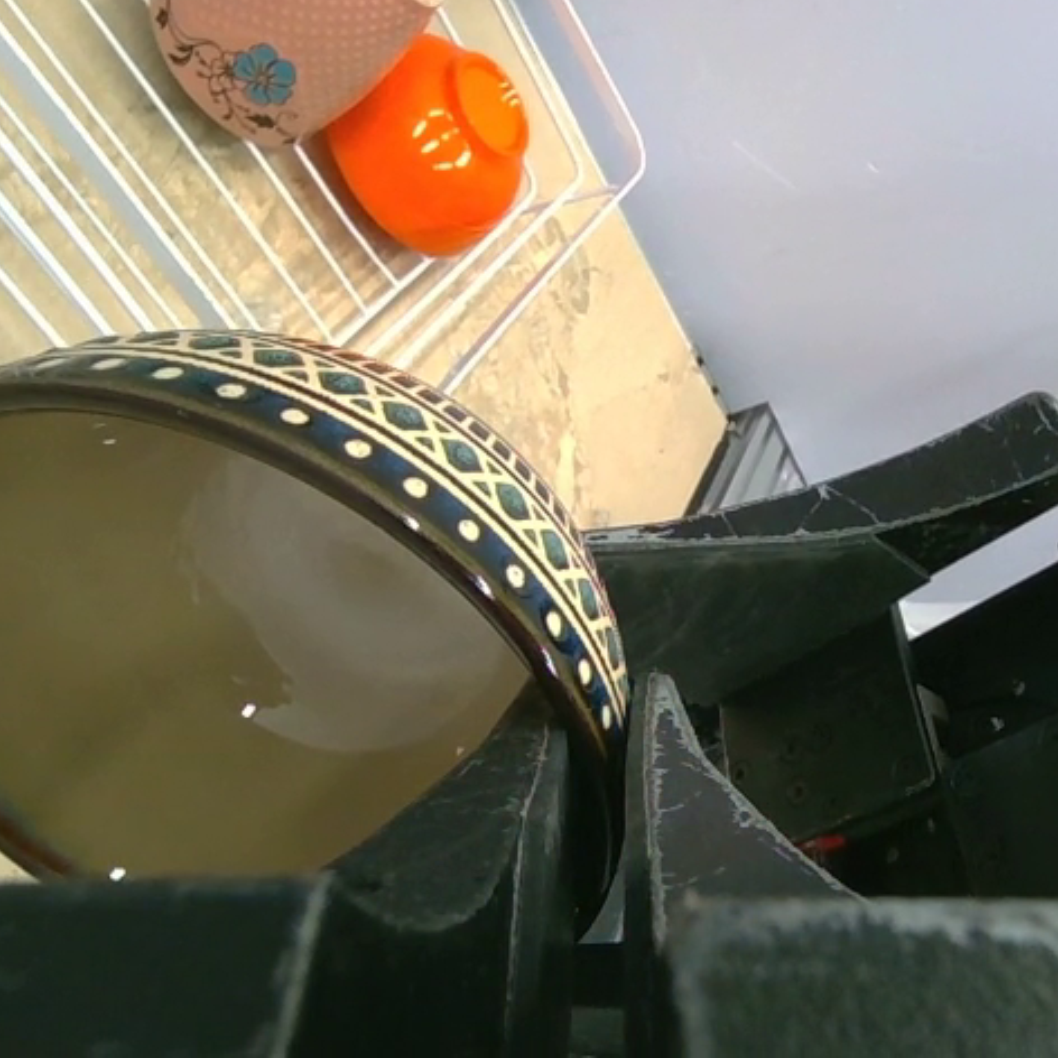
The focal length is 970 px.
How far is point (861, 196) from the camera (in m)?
0.725
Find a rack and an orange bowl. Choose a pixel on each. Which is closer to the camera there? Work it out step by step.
Rack: pixel (140, 227), depth ≈ 39.1 cm
Orange bowl: pixel (431, 137), depth ≈ 45.0 cm
Depths: 39.1 < 45.0
Closer: rack
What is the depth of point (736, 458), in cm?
80.8
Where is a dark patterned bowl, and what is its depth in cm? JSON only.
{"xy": [214, 586], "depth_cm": 16.5}
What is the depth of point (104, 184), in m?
0.381
